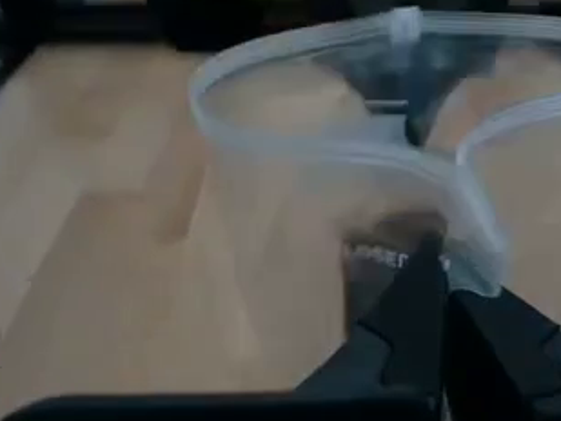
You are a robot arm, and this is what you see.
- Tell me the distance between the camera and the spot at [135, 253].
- 0.399 m.
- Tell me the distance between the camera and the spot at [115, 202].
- 0.441 m.
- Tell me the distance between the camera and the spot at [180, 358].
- 0.335 m.
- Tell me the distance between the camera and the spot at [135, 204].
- 0.437 m.
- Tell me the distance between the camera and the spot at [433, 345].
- 0.068 m.
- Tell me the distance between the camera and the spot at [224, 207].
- 0.425 m.
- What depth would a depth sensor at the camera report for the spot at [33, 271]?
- 0.398 m.
